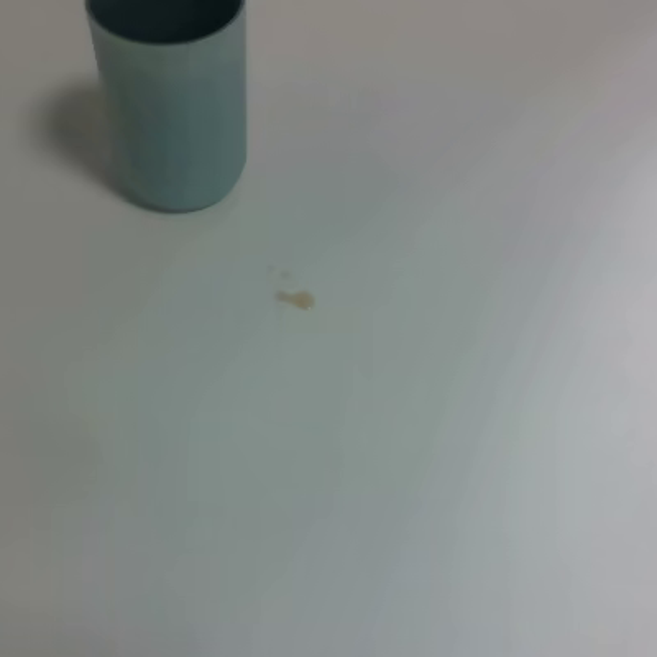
fingertips to the cup located at [169, 48]	34 centimetres.
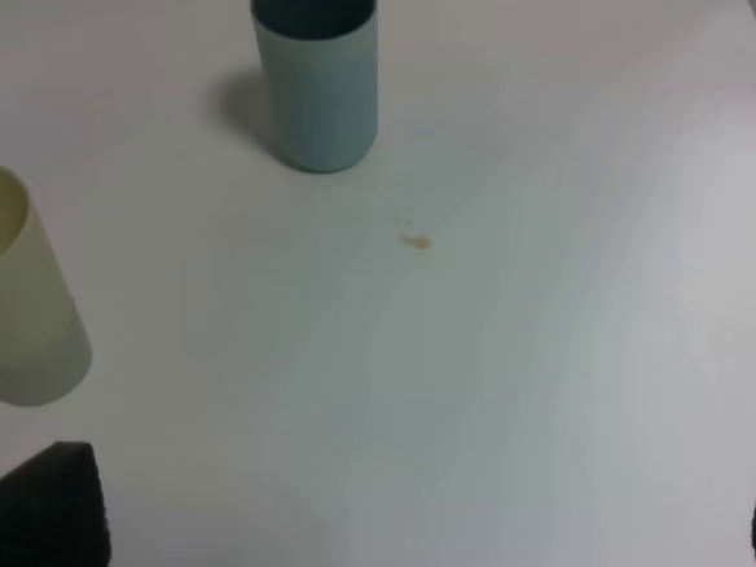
fingertips to the cup located at [317, 44]	34 centimetres.
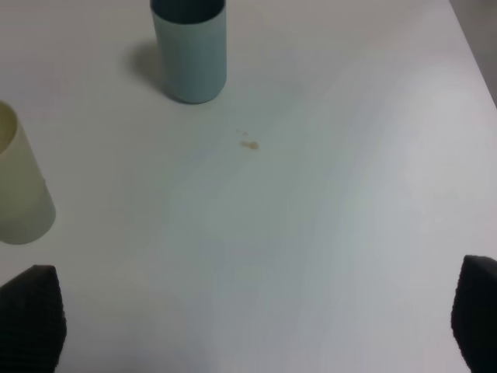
fingertips to the cup located at [190, 26]	34 centimetres.
